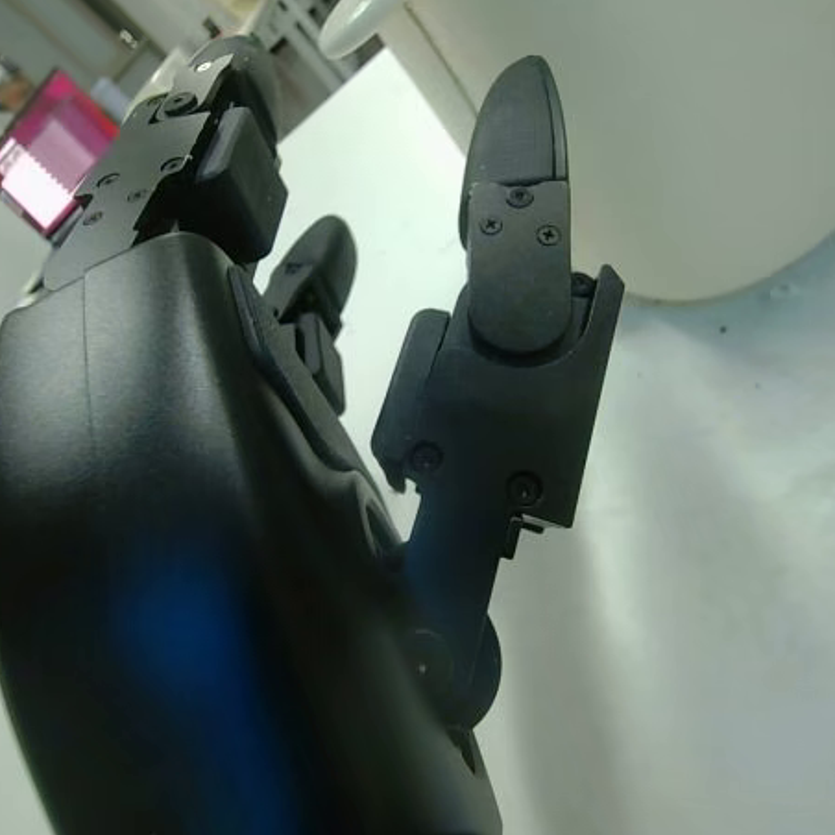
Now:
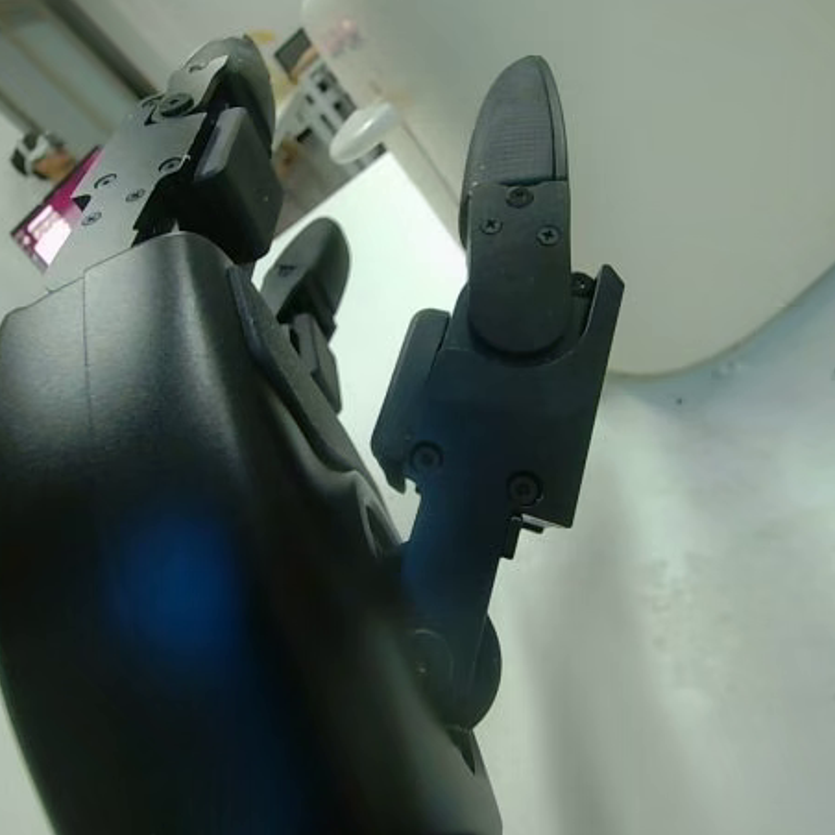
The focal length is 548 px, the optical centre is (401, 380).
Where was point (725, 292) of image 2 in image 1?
[781, 202]
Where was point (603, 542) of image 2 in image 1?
[635, 484]
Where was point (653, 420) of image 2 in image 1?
[689, 351]
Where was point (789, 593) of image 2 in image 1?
out of view
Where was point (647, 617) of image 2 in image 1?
[689, 568]
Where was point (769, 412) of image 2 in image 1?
[826, 340]
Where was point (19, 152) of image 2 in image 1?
out of view
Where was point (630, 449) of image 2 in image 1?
[664, 384]
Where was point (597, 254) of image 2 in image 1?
[639, 159]
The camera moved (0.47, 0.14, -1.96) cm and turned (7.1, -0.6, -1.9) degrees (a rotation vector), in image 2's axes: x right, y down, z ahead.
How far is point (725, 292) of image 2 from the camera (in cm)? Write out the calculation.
Same point in image 1: (781, 202)
Lens distortion: small
Corrected for the turn = (781, 202) rotated by (-7.1, 0.6, 1.9) degrees = (782, 286)
Shift in x = 782 - 725 = 57 px
Pixels from centre = 782 - 401 = 381 px
Depth = (focal length * move right - pixels from centre * move ahead) / shift = (548 * 0.47 - 381 * (-1.96)) / 57 = (257.56 - (-746.76)) / 57 = 1004.32 / 57 = 17.6 cm
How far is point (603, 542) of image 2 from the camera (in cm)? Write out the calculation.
Same point in image 1: (635, 484)
Lens distortion: small
Corrected for the turn = (635, 484) rotated by (-7.1, 0.6, 1.9) degrees = (645, 565)
Shift in x = 645 - 603 = 42 px
Pixels from centre = 645 - 401 = 244 px
Depth = (focal length * move right - pixels from centre * move ahead) / shift = (548 * 0.47 - 244 * (-1.96)) / 42 = (257.56 - (-478.24)) / 42 = 735.8 / 42 = 17.5 cm
